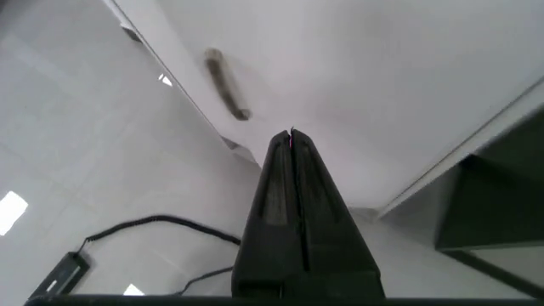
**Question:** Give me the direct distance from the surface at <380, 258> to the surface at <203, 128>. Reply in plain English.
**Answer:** I get 29.0 inches.

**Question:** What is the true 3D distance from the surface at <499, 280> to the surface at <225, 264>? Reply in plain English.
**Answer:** roughly 32.1 inches

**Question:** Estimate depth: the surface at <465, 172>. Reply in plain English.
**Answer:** The depth is 34.5 inches.

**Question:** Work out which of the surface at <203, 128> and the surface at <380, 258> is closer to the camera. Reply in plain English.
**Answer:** The surface at <380, 258> is in front.

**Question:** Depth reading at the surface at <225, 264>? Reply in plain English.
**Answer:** The depth is 35.2 inches.

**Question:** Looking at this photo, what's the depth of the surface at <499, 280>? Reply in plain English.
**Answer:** I'd estimate 31.6 inches.

